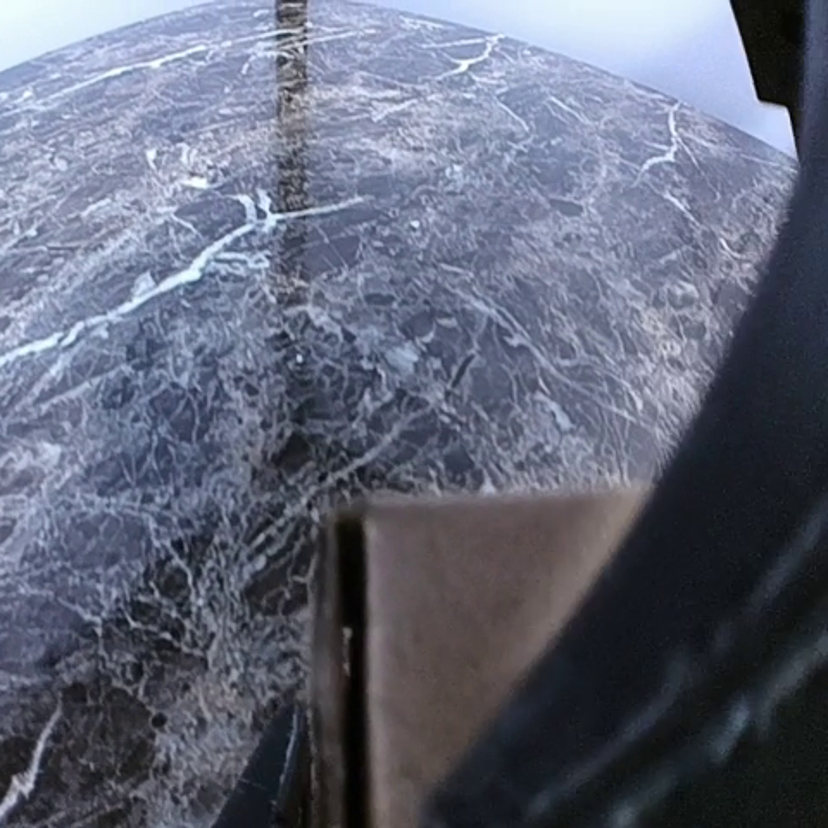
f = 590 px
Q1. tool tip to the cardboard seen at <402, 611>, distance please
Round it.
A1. 6 cm.

